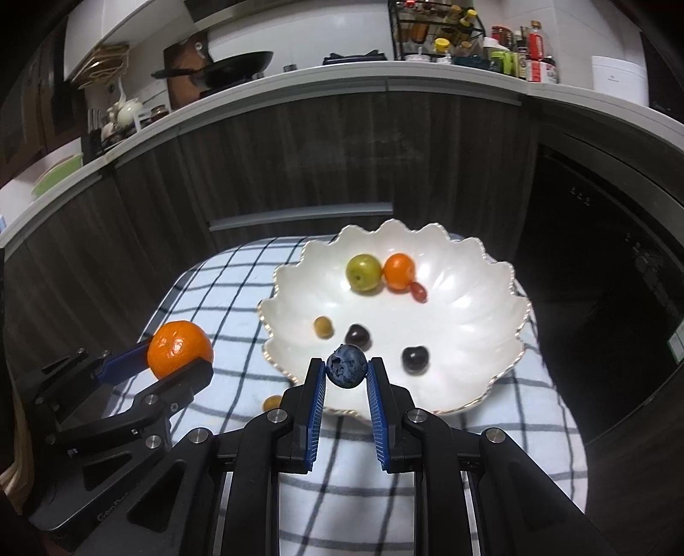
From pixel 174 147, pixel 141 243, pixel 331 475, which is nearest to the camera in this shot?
pixel 331 475

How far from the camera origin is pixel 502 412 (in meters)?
0.20

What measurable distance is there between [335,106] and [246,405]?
0.62m

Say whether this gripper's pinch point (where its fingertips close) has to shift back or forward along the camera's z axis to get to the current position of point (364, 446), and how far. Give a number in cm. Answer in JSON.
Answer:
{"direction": "forward", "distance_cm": 8.1}

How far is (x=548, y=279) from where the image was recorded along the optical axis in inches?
20.86

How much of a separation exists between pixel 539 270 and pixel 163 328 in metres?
0.78

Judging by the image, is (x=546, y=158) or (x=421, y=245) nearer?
(x=421, y=245)

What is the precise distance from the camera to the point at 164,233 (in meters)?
0.78

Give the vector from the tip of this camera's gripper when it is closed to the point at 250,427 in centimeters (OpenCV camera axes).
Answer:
(-3.1, 0.5, -5.9)

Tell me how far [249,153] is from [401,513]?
76.9 centimetres

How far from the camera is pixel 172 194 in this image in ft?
2.21

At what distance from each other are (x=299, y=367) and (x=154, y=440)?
18.3cm

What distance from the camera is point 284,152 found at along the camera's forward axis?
596 mm

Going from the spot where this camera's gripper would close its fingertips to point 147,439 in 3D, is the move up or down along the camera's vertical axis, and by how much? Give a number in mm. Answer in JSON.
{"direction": "down", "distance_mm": 17}

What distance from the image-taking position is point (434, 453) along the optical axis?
0.06 meters

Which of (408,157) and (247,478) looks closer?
(247,478)

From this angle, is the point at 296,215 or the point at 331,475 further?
the point at 296,215

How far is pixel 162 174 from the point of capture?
62.3 cm

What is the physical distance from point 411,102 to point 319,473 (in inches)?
27.42

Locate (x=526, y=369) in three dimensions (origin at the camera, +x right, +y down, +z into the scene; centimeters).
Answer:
(19.7, 8.1, 22.9)

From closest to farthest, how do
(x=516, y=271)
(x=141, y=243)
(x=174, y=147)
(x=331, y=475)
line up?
(x=331, y=475) → (x=174, y=147) → (x=516, y=271) → (x=141, y=243)

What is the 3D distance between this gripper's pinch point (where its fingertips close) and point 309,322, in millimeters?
187

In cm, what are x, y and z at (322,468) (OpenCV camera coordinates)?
(-2.0, 15.4, 19.6)

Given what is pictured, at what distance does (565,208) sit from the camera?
0.42 m

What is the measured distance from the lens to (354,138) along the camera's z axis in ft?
1.85

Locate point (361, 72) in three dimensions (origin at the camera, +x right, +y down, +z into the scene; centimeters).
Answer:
(3.4, -49.0, 42.8)

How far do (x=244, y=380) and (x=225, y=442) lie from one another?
226 mm
